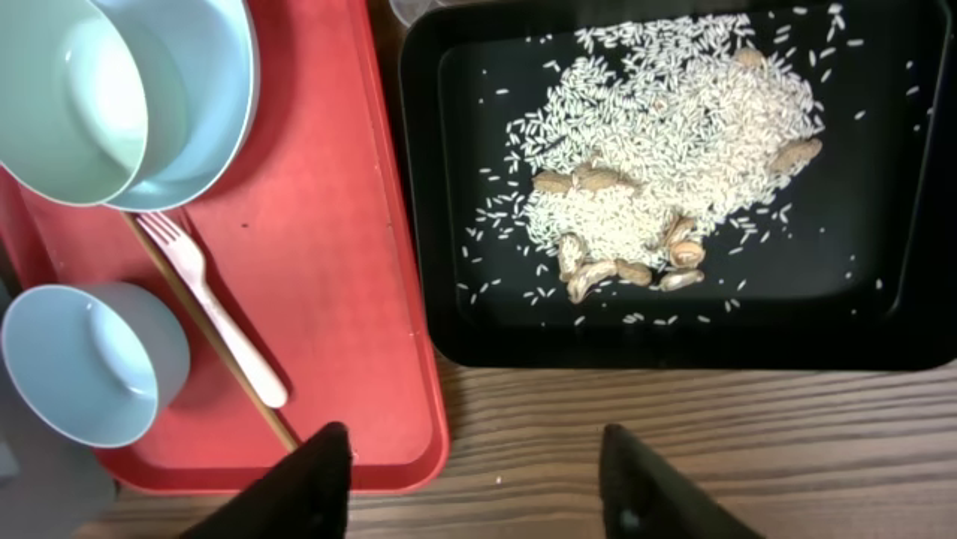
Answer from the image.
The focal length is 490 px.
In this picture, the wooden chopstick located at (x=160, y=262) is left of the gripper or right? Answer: Left.
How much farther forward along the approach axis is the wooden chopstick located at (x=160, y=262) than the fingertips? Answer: ~9.1 inches.
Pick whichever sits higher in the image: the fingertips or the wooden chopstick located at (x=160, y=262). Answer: The wooden chopstick located at (x=160, y=262).
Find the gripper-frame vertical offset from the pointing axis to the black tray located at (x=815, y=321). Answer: 2.7 inches down.
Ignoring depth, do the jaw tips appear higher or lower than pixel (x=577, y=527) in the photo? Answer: Higher.
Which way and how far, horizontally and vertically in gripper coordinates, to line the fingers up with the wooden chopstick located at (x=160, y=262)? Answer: 8.6 inches left / 2.5 inches down.
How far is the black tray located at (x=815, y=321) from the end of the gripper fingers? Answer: ~10.3 inches.
